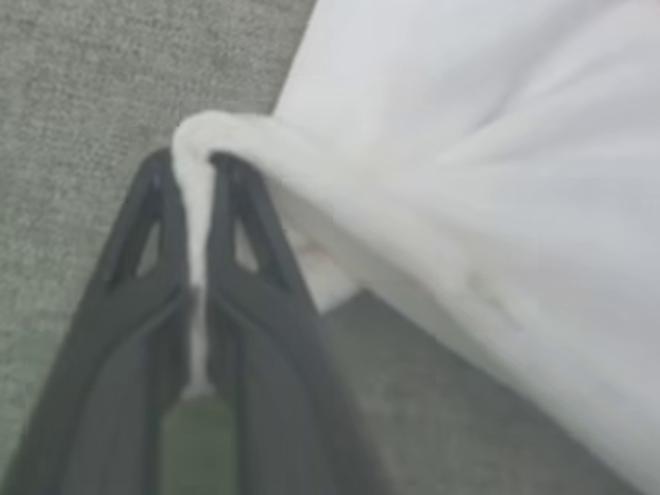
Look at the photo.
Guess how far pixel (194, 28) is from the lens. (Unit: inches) 5.0 inches
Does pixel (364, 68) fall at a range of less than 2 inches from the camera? No
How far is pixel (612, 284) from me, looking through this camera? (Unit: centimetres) 12.6 centimetres
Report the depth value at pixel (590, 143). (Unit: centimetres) 13.6 centimetres
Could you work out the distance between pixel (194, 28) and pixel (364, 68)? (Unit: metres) 0.029 metres
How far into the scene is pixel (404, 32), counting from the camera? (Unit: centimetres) 13.2 centimetres
